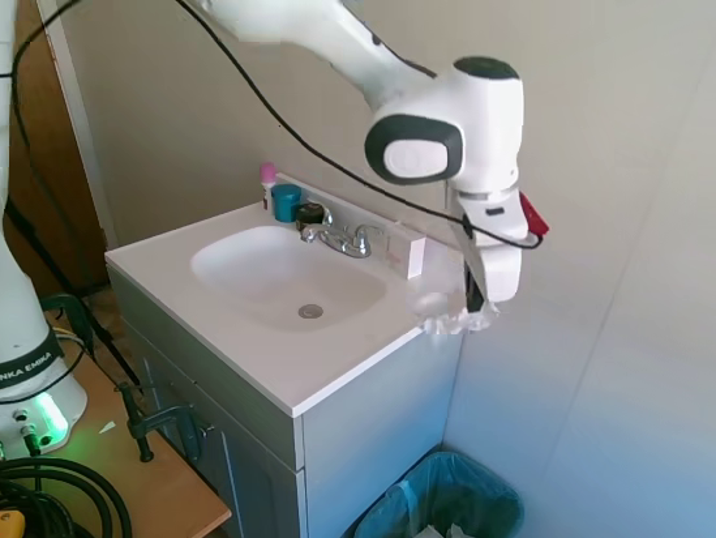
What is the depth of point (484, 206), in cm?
58.0
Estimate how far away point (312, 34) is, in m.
0.575
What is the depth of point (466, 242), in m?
0.663
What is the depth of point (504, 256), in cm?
57.8
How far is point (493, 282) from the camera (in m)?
0.593
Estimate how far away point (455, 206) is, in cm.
60.2
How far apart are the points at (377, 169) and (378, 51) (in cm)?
15.0
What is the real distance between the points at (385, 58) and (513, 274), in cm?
29.9
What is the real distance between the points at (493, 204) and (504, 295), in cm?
10.8
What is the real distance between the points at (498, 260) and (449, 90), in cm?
18.9
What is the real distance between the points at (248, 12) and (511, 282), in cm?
39.3
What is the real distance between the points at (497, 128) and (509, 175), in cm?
6.3
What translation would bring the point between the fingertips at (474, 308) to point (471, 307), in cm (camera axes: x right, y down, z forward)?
-0.7, -0.2, -1.4
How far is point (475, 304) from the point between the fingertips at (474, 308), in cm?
1.9
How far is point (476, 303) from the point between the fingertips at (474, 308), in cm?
2.1
